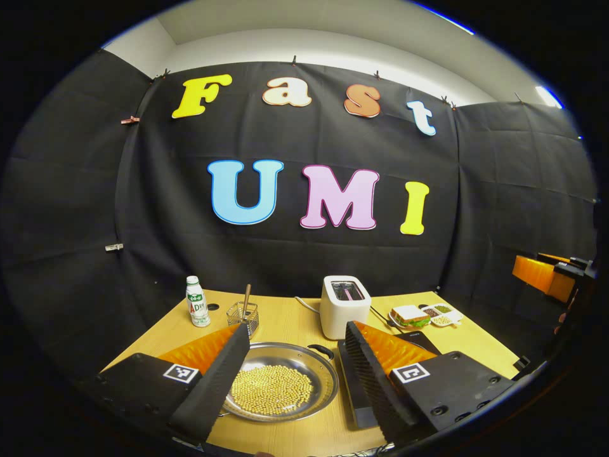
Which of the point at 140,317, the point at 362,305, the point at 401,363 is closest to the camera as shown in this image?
the point at 401,363

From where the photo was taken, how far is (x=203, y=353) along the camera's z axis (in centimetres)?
8.8

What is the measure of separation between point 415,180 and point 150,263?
4.631 ft

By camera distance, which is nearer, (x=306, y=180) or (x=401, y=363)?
(x=401, y=363)

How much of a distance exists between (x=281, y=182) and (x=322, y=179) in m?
0.179

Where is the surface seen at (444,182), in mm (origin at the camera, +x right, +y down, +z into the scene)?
(762, -286, 888)

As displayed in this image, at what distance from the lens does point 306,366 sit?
0.378 metres

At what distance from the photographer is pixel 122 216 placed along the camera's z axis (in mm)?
741

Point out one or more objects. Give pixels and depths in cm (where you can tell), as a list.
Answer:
- small milk bottle [197, 301]: 53.5 cm
- white toaster [344, 304]: 50.5 cm
- snack tray [443, 317]: 53.8 cm
- shallow steel pot [310, 374]: 35.8 cm
- wire basket [245, 316]
- plate [396, 322]: 56.3 cm

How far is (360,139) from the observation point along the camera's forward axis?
866mm

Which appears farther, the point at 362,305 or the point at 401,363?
the point at 362,305

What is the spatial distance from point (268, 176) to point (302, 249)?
1.286 ft

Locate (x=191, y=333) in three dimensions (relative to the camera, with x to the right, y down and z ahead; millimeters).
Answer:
(-355, 379, 490)

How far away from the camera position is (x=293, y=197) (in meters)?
0.870

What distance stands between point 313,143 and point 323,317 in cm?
80.8

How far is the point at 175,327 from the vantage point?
495mm

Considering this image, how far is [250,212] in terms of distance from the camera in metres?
0.851

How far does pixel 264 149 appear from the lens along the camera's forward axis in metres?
0.839
